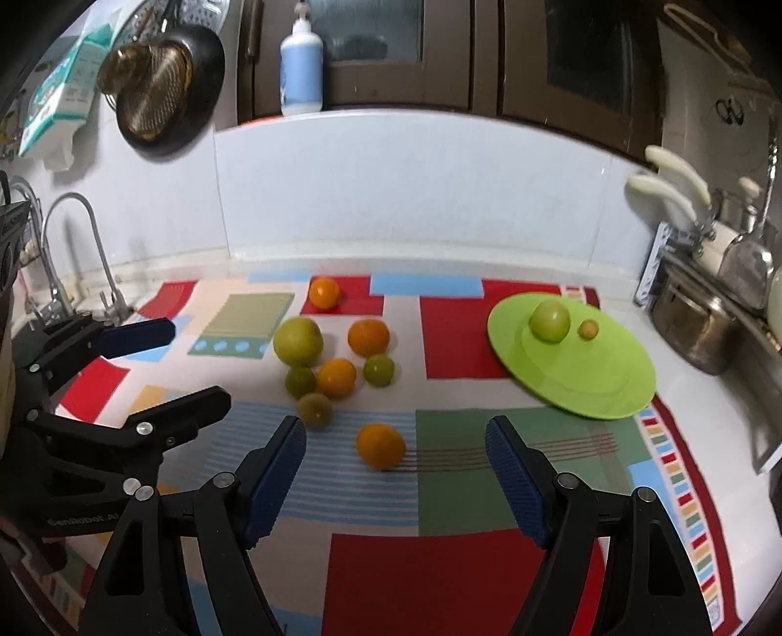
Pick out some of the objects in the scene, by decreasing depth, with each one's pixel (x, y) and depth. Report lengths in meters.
orange fruit: [324, 293]; 0.356 m
green apple: [550, 322]; 0.307 m
orange fruit: [367, 338]; 0.289 m
green plate: [611, 375]; 0.275 m
green apple: [298, 341]; 0.265 m
small green fruit: [379, 370]; 0.262 m
orange fruit: [336, 378]; 0.247 m
small green fruit: [299, 381]; 0.247 m
orange fruit: [380, 445]; 0.194 m

